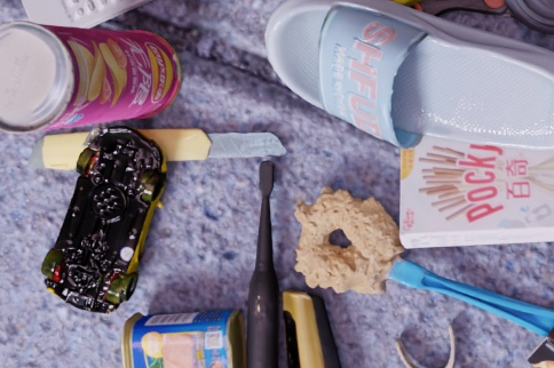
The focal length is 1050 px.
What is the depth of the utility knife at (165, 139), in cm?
83.0
